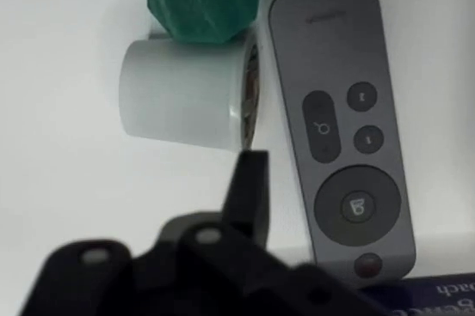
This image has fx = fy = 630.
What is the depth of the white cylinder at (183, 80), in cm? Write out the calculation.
Actual size ≈ 3.7 cm
Endpoints: (178, 142), (187, 44)
Size in the image = sqrt((187 - 178)^2 + (142 - 44)^2) = 98 px
Distance from the camera = focal length * actual size / size in the image = 630 * 3.7 / 98 = 23.8 cm
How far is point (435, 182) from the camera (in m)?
0.293
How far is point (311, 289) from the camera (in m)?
0.093
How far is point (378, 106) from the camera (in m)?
0.273
